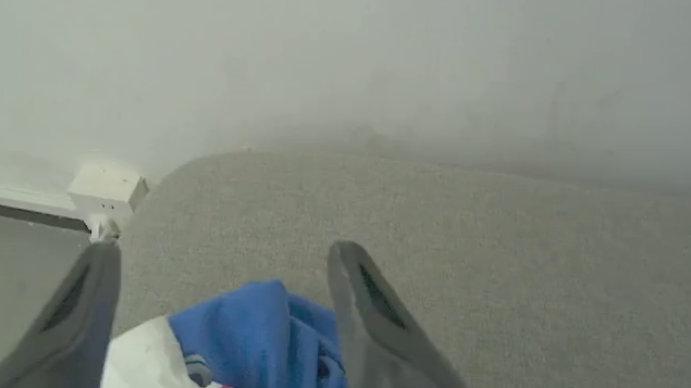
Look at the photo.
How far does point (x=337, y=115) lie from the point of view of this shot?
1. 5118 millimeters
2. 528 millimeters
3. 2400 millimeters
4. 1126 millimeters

2

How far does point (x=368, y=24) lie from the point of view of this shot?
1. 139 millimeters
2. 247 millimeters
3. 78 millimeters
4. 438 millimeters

4

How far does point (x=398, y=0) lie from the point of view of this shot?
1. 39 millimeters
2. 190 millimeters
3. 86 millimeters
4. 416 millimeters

4

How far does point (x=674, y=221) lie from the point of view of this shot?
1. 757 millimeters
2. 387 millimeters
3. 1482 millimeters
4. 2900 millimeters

2

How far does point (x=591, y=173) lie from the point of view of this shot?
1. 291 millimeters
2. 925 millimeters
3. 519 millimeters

3

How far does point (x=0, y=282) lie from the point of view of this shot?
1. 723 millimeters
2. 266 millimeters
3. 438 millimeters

1

